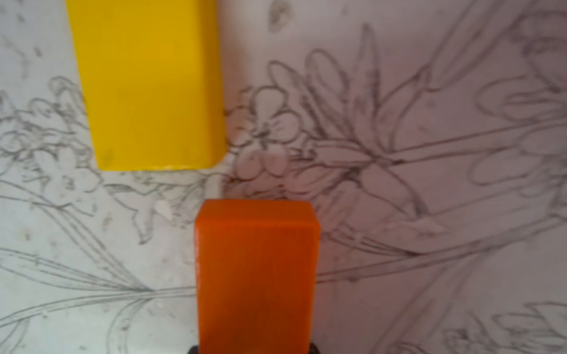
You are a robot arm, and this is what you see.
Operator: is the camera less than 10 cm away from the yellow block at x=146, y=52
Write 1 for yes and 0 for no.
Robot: 1
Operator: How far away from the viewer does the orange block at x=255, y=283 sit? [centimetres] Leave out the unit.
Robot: 7.1
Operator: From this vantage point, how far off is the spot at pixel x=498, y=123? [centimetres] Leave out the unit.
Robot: 7.9
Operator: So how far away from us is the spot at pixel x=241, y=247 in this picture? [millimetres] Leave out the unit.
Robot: 69
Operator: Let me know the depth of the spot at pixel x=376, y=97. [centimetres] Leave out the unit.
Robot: 7.8
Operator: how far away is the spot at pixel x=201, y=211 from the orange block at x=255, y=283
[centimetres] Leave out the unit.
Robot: 2.1
